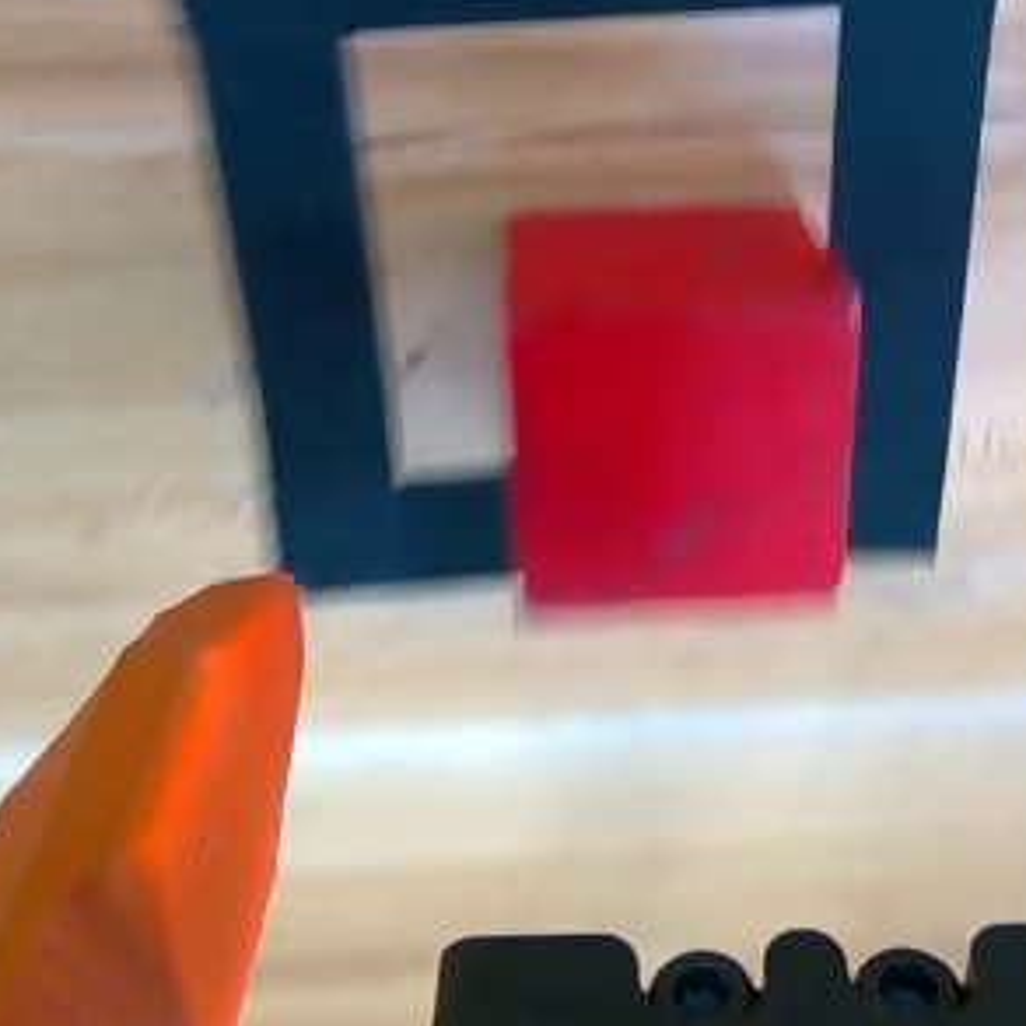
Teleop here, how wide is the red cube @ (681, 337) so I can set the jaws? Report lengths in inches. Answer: I'd say 1.5 inches.
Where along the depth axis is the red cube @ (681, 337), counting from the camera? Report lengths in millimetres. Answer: 154 millimetres or so.
